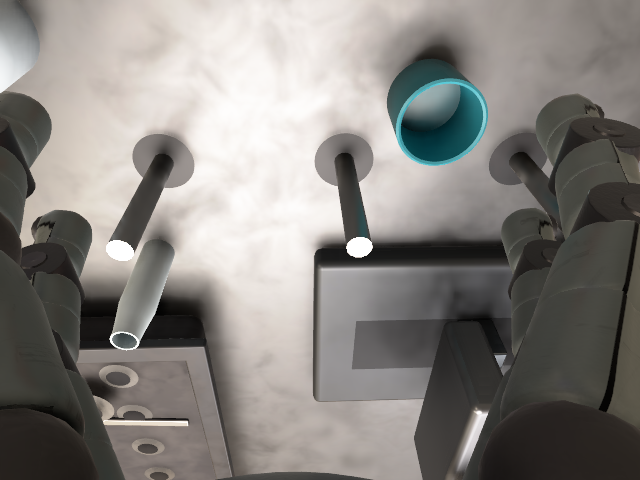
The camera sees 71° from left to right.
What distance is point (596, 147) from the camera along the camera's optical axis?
3.73 inches

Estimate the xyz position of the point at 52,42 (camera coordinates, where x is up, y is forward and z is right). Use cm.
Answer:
(16.7, 38.2, -22.6)

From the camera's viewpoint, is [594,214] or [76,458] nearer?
[76,458]

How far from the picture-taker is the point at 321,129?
1.443ft

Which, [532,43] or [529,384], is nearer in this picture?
[529,384]

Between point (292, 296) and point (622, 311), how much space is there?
0.53m

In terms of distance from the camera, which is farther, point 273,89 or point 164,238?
point 164,238

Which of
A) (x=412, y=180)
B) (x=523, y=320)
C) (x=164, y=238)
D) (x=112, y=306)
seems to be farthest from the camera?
(x=112, y=306)

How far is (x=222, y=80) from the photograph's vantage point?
40.7cm

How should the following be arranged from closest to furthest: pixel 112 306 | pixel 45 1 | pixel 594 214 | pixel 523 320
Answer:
pixel 594 214
pixel 523 320
pixel 45 1
pixel 112 306

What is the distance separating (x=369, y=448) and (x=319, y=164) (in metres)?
0.58

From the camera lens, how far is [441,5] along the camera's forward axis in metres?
0.38

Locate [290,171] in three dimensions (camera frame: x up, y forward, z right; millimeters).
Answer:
(71, 466, -30)

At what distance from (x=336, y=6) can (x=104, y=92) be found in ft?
0.72

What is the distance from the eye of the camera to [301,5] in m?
0.37

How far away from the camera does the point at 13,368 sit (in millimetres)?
49

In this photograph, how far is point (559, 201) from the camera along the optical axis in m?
0.10

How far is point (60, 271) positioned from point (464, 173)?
42.8 centimetres

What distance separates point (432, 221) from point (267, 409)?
42.1 cm

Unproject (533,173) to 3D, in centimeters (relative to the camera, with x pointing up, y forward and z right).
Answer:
(6.3, 42.5, 20.1)

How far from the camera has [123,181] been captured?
46.5 cm

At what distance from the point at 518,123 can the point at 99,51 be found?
392 millimetres

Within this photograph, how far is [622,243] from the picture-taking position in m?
0.07
